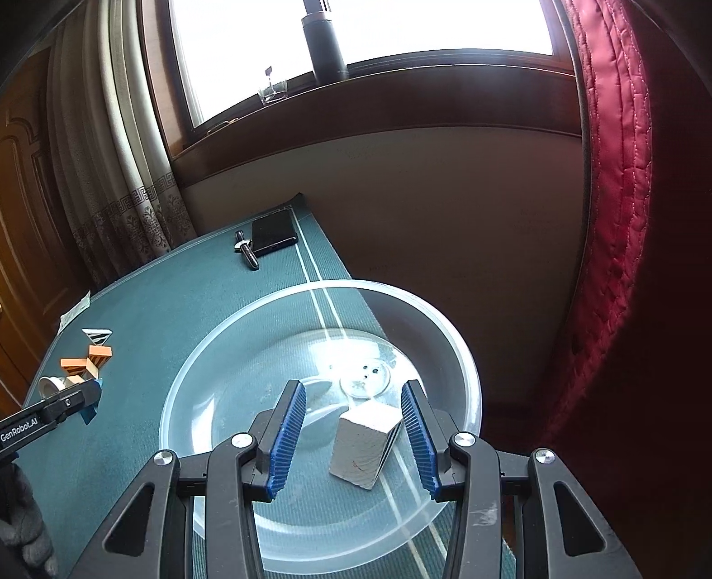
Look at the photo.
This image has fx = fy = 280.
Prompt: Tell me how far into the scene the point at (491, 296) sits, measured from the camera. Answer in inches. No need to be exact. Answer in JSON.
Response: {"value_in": 22}

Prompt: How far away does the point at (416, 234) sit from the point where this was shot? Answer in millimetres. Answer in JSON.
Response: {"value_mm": 548}

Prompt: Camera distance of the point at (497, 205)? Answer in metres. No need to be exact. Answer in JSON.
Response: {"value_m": 0.44}

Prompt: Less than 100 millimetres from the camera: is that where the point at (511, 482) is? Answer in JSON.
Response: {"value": true}

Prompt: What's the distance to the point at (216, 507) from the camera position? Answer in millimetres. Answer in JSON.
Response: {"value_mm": 45}

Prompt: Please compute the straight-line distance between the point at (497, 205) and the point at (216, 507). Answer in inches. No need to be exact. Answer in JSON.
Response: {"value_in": 21}

